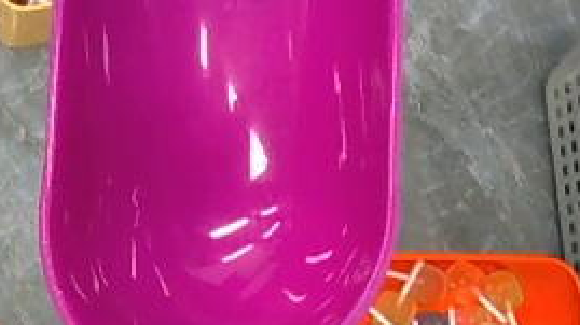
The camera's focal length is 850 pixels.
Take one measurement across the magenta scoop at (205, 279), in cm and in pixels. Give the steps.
Real size ~ 5.3 cm
Edge pixels: (44, 268), (375, 292)
Size in the image = sqrt((375 - 44)**2 + (292 - 268)**2) = 332 px
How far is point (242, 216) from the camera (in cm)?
14.8
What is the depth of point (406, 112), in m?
0.451
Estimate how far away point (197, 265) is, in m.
0.145
